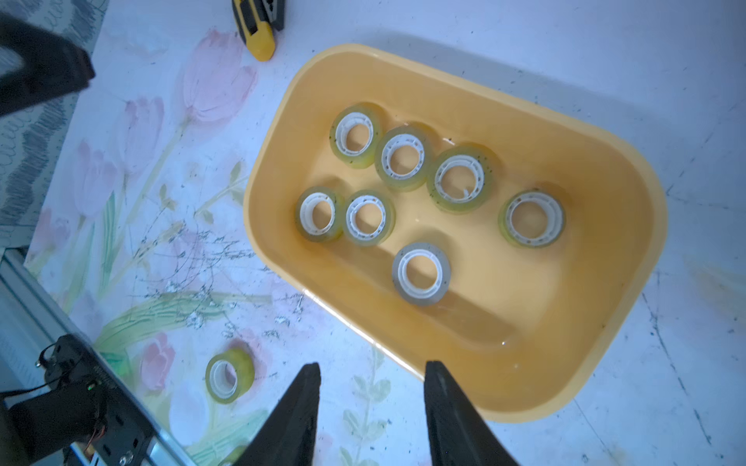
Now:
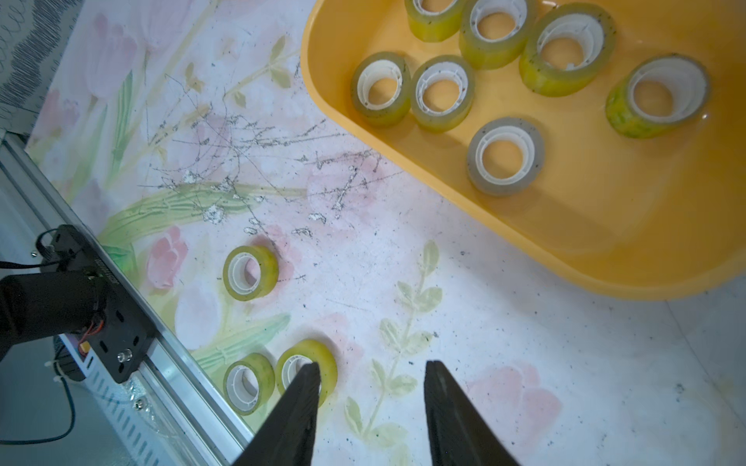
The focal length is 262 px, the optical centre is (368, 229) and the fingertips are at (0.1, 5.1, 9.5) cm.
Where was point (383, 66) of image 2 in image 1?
[319, 196]
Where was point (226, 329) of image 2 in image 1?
[214, 425]
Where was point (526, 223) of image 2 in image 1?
[449, 321]
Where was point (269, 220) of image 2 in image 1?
[242, 324]
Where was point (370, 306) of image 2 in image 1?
[333, 398]
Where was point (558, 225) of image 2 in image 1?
[474, 323]
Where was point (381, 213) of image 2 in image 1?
[334, 315]
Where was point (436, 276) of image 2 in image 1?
[384, 369]
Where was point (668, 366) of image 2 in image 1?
[573, 439]
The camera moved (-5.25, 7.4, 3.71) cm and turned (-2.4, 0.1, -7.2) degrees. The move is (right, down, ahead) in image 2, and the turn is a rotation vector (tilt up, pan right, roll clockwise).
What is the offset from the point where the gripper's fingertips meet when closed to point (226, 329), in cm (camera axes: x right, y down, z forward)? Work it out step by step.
Match in image 1: (214, 425)
Lens distortion: small, but non-square pixels can throw off triangulation
Depth: about 25.7 cm
Right of the camera: about -14.0 cm
Down from the camera: about 9.2 cm
Offset = (right, down, depth) - fingertips = (-14.0, 9.2, 25.7) - (0.1, 5.1, 9.5) = (-14.1, 4.1, 16.2) cm
Between the fingers? no
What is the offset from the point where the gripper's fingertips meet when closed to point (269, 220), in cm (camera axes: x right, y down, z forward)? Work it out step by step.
Match in image 1: (242, 324)
Lens distortion: small, but non-square pixels can throw off triangulation
Depth: about 24.8 cm
Right of the camera: about -9.5 cm
Down from the camera: about -0.7 cm
Offset = (right, down, depth) - fingertips = (-9.5, -0.7, 24.8) - (0.1, 5.1, 9.5) = (-9.6, -5.8, 15.3) cm
Between the fingers? no
